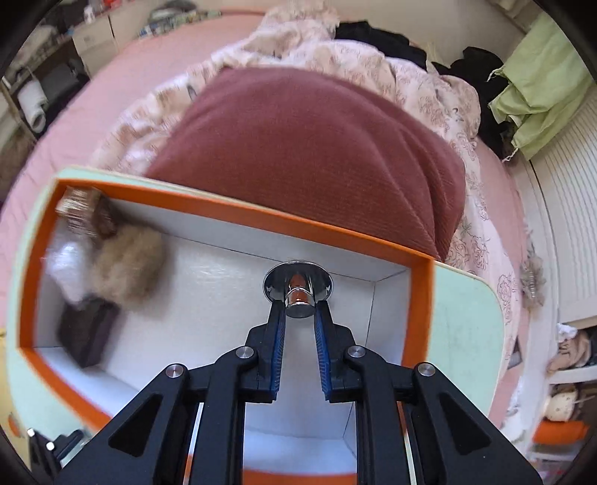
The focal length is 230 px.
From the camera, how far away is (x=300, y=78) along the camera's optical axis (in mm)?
178

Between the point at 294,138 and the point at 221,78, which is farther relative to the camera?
the point at 221,78

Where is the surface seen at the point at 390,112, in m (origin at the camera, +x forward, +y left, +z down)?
(0.195, -0.096, -0.143)

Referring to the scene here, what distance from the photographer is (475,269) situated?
238 millimetres

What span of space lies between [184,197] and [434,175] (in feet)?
0.699

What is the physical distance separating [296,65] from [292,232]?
391 mm

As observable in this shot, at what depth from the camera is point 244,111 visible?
6.26 inches

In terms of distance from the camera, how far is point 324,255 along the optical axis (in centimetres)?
12.6

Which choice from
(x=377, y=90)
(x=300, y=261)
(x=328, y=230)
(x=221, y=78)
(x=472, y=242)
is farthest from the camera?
(x=377, y=90)

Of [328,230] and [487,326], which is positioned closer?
[328,230]

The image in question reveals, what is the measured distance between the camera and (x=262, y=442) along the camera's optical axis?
0.119m

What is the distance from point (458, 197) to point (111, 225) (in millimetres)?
317

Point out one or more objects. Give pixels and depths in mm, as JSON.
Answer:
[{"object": "maroon cushion", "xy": [317, 157], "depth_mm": 151}, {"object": "chrome knob", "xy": [297, 287], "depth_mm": 121}]

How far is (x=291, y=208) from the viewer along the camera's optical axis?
15.3 cm

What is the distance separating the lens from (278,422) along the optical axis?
126mm

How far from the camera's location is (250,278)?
15.1cm

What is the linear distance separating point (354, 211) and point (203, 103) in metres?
0.184

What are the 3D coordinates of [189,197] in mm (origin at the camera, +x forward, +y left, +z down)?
(96, 50, -24)
